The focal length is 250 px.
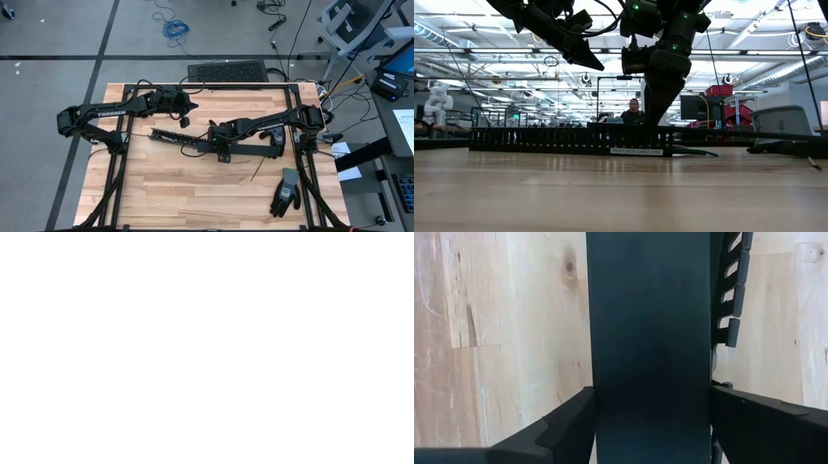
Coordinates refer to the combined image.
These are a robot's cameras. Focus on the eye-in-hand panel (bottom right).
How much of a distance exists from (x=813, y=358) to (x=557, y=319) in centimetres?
16.1

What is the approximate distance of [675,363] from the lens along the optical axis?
0.311 feet

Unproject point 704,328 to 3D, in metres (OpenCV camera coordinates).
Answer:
(0.031, -0.007, 0.093)

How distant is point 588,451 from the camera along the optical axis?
83 mm

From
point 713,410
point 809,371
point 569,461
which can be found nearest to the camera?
point 569,461

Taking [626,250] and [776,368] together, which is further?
[776,368]

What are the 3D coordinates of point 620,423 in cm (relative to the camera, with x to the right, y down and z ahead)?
(0.0, 3.0, 9.8)

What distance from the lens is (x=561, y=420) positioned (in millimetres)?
70

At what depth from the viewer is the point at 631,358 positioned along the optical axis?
0.315 ft

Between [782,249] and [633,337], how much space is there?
0.12 meters

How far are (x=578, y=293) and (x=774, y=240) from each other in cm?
12.5

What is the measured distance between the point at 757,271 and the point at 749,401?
0.11m

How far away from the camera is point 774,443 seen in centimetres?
6.4

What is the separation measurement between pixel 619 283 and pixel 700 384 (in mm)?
49

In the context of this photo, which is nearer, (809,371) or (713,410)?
(713,410)

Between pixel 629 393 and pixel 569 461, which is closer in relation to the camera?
pixel 569 461

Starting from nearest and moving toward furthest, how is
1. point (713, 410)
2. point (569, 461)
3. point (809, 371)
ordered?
1. point (569, 461)
2. point (713, 410)
3. point (809, 371)

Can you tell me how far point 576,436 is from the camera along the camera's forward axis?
0.07m

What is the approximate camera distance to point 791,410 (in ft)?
0.20

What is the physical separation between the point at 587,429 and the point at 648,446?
0.094ft

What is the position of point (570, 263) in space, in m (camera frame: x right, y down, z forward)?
(-0.032, -0.053, 0.159)

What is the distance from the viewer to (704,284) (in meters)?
0.09

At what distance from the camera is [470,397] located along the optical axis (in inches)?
6.52
